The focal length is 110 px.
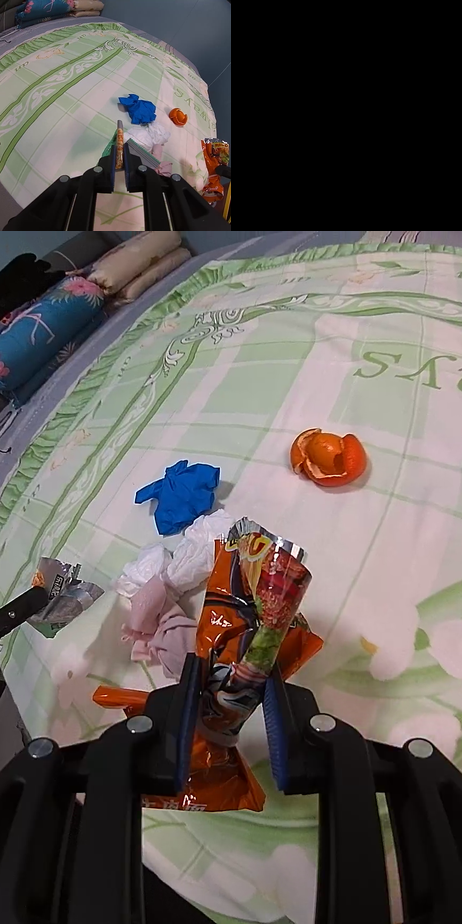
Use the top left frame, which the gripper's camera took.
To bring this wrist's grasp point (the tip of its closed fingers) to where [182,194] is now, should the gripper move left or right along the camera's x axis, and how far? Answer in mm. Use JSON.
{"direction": "right", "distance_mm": 38}

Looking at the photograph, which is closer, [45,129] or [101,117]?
[45,129]

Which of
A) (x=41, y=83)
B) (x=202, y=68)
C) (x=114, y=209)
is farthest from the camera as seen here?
(x=202, y=68)

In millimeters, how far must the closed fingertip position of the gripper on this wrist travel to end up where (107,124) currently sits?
112

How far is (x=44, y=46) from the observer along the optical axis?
1.169 ft

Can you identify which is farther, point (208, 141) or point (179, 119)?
point (179, 119)

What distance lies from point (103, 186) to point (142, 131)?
6.87 inches

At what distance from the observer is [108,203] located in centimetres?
14.2

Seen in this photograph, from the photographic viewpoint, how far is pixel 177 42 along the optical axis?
108.8 cm

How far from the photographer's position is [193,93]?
0.469 metres

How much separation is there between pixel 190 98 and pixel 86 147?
1.596 feet

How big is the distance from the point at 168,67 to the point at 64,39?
1.911 ft

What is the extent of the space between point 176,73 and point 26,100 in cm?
67.1

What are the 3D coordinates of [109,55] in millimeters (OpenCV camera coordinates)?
(-26, -253, 413)

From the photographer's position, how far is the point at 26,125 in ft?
0.557

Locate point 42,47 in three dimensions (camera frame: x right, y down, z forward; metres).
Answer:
(-0.340, -0.320, 0.346)

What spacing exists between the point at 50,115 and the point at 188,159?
14.74 inches

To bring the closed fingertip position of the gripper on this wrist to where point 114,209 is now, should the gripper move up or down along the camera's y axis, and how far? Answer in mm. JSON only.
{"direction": "down", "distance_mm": 121}

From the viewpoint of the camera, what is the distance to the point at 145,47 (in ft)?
2.017

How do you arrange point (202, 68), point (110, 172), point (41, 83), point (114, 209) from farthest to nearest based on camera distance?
point (202, 68) → point (41, 83) → point (114, 209) → point (110, 172)

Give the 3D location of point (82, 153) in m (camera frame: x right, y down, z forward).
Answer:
(-0.060, 0.068, 0.184)

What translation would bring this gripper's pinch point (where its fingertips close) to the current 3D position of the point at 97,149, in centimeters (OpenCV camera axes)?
(-3.8, 2.2, 6.9)

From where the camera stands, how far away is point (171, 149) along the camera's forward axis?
0.818ft

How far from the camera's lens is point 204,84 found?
0.593 m

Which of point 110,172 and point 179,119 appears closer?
point 110,172

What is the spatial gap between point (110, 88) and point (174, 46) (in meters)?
1.507

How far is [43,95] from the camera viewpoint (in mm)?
224
